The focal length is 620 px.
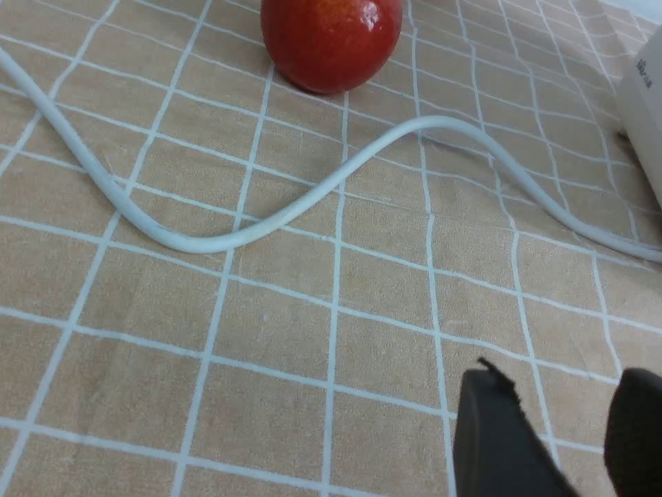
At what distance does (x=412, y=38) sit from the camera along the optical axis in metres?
0.472

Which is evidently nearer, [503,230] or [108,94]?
[108,94]

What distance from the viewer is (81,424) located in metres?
0.195

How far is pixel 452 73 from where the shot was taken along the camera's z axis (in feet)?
1.497

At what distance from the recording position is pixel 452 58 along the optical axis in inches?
18.59

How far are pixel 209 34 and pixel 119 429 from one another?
25.8 cm

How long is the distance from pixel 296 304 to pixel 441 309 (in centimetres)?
7.2

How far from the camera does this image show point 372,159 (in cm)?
34.7

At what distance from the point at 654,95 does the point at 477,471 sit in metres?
0.420

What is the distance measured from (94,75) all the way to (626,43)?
54.7cm

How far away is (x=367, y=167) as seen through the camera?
1.120 ft

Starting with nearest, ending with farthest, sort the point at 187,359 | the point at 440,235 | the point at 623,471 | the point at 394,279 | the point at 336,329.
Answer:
the point at 623,471, the point at 187,359, the point at 336,329, the point at 394,279, the point at 440,235

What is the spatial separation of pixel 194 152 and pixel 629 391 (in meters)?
0.237

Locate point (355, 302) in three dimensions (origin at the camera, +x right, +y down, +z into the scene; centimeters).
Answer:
(1.1, 2.4, 27.2)

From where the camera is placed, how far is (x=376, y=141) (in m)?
0.333

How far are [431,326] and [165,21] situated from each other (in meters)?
0.240

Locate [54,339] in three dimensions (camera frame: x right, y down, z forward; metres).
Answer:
(-0.094, 0.031, 0.211)

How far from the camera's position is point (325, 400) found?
0.233m

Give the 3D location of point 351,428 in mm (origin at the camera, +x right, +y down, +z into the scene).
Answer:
(7, 66, 229)

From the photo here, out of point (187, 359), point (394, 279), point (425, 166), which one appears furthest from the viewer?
point (425, 166)

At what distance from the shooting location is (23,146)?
0.866 feet

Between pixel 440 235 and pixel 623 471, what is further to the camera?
pixel 440 235

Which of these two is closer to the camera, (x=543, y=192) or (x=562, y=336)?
(x=562, y=336)
